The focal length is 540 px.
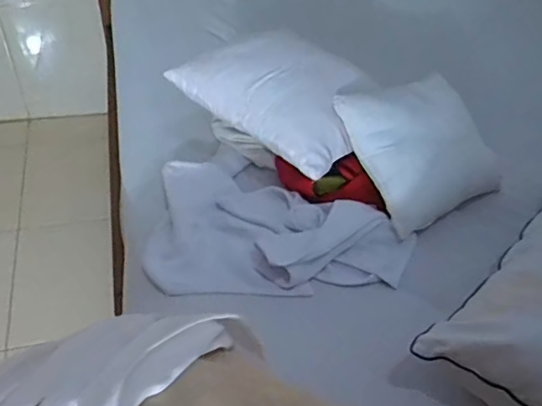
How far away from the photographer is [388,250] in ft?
2.584

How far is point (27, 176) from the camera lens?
183.2cm

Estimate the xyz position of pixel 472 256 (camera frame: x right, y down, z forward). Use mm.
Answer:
(303, 80, 798)

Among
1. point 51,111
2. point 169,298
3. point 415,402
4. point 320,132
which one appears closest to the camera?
point 415,402

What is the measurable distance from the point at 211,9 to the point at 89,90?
0.767 m

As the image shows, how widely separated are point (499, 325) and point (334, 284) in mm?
236

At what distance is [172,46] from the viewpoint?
1269mm

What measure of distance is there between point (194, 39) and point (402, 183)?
689 millimetres

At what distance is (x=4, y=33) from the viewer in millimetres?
1763

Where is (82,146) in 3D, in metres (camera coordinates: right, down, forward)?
(-0.646, -0.194, 1.880)

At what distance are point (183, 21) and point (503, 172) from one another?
823 millimetres

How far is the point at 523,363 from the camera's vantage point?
0.536m

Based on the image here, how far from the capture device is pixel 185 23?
130.9 cm

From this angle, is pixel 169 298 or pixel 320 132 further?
pixel 320 132

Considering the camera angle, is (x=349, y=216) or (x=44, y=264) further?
(x=44, y=264)

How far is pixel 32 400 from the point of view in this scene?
45.2 cm

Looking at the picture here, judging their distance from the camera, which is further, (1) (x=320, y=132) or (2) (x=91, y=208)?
(2) (x=91, y=208)

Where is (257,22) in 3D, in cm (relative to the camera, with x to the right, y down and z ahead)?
(-3.1, -41.3, 124.7)

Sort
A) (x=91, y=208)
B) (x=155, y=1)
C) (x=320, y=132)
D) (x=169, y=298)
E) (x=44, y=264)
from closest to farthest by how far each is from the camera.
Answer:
(x=169, y=298), (x=320, y=132), (x=155, y=1), (x=44, y=264), (x=91, y=208)

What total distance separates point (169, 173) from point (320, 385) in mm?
402

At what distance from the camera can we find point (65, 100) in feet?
6.374

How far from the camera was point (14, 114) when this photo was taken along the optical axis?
1.948m

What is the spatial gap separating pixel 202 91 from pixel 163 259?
0.894ft
